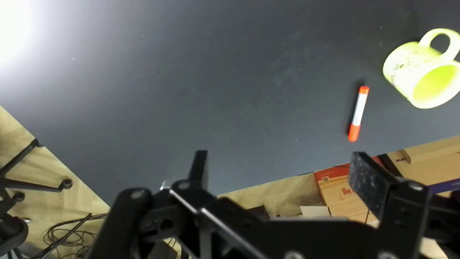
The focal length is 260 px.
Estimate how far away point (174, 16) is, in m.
0.45
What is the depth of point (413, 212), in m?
0.09
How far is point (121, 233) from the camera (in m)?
0.09
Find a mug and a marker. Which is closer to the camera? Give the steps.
Mug: pixel (421, 70), depth: about 42.8 cm
Marker: pixel (355, 127), depth: about 59.2 cm
Comparison: 42.8 < 59.2
Answer: mug
